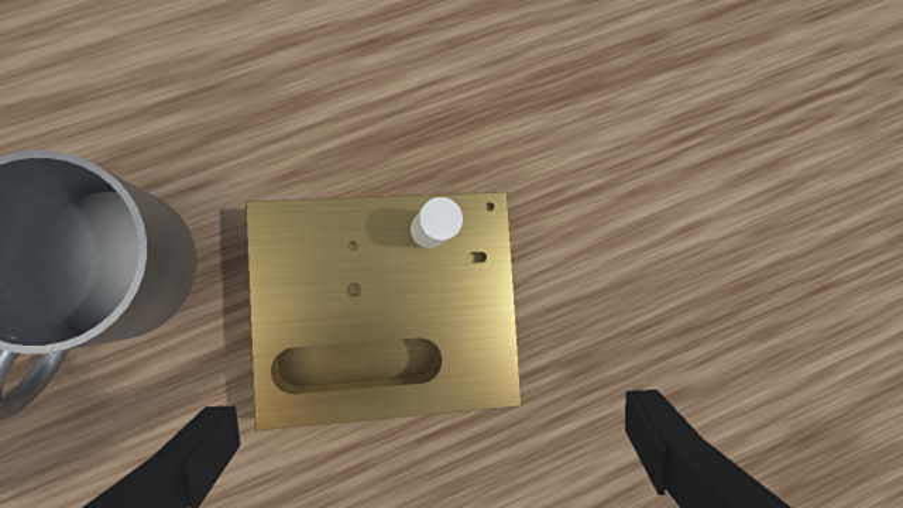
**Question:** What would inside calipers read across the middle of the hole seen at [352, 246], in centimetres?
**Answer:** 0.5 centimetres

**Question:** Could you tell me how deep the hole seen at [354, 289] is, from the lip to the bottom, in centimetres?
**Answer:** 0.7 centimetres

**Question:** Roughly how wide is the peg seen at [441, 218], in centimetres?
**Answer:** 1.9 centimetres

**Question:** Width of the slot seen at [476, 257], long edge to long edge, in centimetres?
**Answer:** 0.6 centimetres

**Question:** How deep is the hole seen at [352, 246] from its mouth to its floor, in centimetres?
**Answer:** 0.4 centimetres

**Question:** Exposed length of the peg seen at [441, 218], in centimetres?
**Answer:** 4.4 centimetres

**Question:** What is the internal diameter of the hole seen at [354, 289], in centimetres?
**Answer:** 0.7 centimetres

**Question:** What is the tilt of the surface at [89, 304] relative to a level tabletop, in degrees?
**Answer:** 0 deg

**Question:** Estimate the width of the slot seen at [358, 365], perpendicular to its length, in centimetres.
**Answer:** 2.2 centimetres

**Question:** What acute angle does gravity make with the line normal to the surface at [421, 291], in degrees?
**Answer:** 0 deg

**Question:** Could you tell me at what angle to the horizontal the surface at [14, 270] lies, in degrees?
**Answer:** 90 deg

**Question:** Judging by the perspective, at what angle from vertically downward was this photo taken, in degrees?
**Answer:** 10 deg

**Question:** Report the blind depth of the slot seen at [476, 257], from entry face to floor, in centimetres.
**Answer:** 1.0 centimetres

